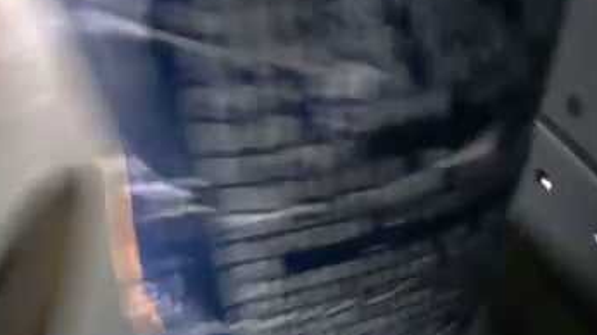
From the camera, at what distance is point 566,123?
0.16 meters

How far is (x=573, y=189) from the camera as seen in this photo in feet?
0.54

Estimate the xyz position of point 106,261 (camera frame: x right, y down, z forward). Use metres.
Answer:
(-0.078, 0.038, 0.219)

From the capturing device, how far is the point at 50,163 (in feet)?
0.90

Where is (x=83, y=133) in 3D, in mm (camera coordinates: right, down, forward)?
(-114, -18, 290)

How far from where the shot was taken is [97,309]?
0.672ft

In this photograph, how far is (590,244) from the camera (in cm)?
16.2

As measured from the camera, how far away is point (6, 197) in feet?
0.83

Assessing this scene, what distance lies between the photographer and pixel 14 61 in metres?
0.35

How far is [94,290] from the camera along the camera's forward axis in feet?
0.69

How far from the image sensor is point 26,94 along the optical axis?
1.062 feet
